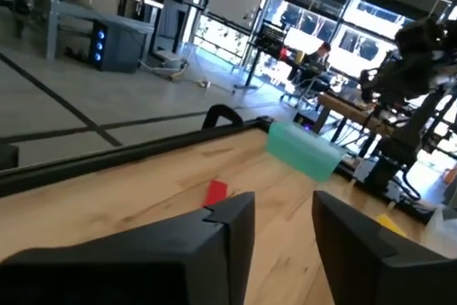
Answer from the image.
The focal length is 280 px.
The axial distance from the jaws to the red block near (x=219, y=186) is 31.6 centimetres.
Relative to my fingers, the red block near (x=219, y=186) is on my left.
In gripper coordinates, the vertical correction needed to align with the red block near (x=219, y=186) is 14.7 centimetres down.
